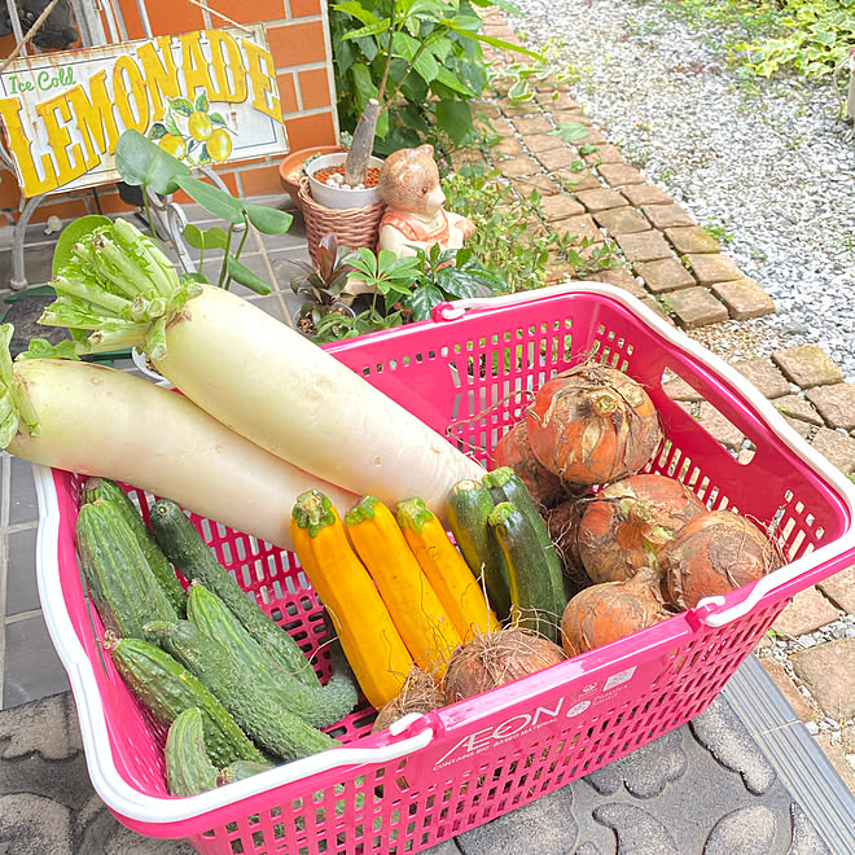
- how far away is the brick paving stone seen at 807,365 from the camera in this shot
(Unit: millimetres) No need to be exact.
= 1263
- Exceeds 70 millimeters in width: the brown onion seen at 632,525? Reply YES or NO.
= YES
